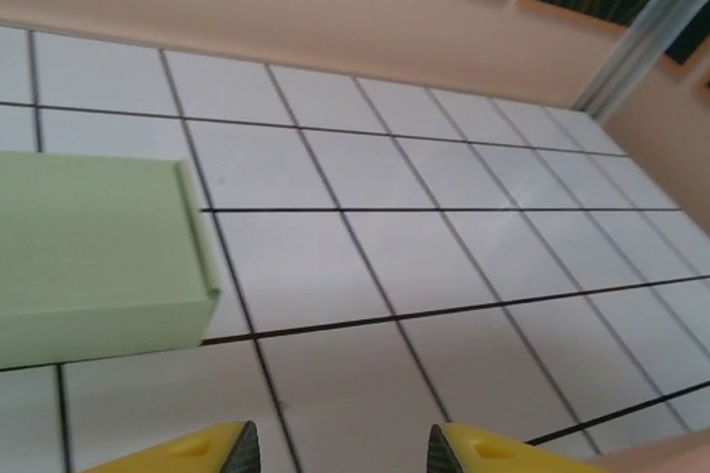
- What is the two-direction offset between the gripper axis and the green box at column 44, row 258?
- 13.4 cm left / 3.8 cm down
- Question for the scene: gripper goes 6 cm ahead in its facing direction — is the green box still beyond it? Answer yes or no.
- yes
